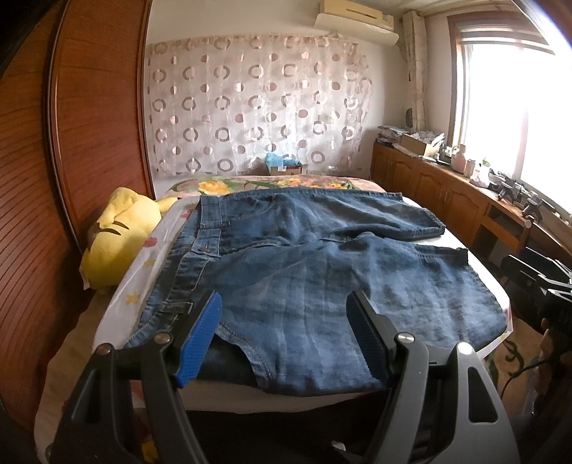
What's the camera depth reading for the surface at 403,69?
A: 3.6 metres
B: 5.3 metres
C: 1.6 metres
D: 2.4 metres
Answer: C
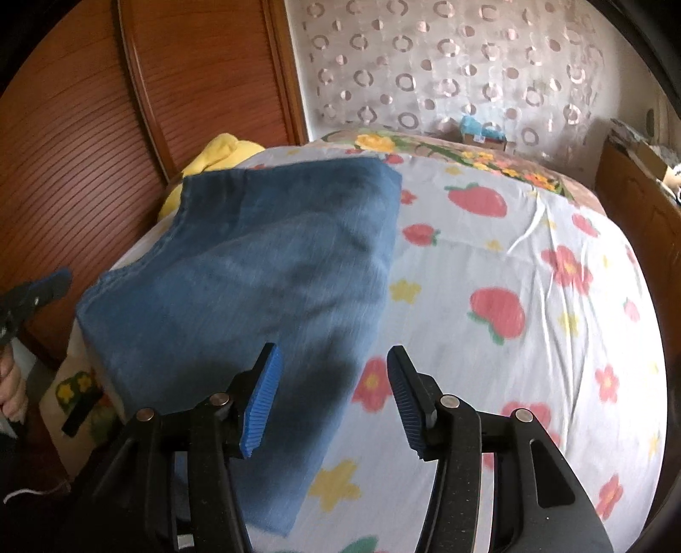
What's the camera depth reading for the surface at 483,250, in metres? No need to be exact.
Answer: 0.2 metres
